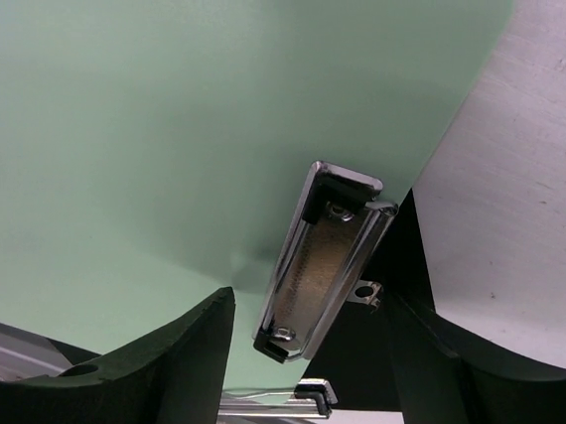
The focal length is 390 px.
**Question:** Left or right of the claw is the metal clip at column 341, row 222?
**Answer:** right

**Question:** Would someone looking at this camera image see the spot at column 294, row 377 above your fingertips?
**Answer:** no

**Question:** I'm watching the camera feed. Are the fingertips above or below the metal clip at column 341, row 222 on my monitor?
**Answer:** below

